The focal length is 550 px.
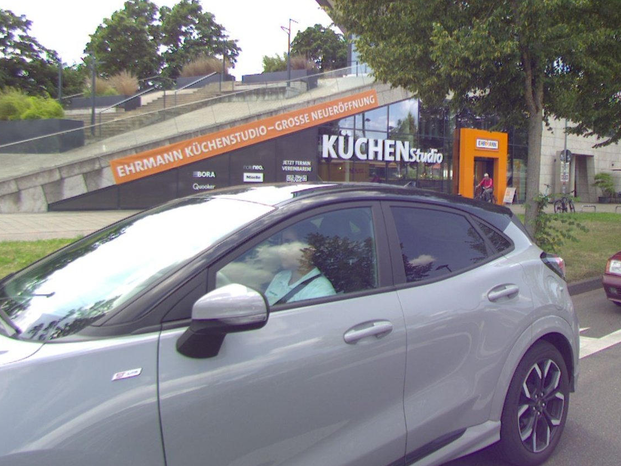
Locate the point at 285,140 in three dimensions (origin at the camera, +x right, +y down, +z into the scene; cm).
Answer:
(-99, -365, 2263)

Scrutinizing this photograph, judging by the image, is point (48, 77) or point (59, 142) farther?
point (48, 77)

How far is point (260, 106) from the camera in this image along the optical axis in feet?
78.0

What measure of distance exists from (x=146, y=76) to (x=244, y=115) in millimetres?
27332

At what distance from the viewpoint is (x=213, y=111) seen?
2454cm

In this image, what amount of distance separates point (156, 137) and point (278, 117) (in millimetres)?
4746

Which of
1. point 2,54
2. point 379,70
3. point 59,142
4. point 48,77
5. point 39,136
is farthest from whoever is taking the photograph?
point 48,77

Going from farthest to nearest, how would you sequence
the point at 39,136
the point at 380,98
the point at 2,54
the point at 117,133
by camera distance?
the point at 2,54, the point at 380,98, the point at 117,133, the point at 39,136

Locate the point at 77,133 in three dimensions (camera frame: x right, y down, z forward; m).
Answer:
(-8.47, -3.55, 21.06)

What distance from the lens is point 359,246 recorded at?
4019 millimetres

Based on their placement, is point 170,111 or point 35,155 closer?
point 35,155

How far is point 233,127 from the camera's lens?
21.4 meters

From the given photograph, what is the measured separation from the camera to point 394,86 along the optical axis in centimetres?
967

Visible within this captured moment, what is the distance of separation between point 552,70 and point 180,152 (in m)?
13.6

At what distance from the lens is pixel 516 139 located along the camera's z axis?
50.2m

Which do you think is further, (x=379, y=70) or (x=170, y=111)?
(x=170, y=111)

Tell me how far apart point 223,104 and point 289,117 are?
460 cm

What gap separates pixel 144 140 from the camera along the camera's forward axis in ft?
67.7

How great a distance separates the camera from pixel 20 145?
2182 centimetres

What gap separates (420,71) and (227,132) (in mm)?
12696

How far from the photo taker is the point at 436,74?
969cm

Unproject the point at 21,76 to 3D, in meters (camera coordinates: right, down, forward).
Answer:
(-22.85, -12.05, 45.94)

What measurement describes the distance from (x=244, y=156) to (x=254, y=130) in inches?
42.9
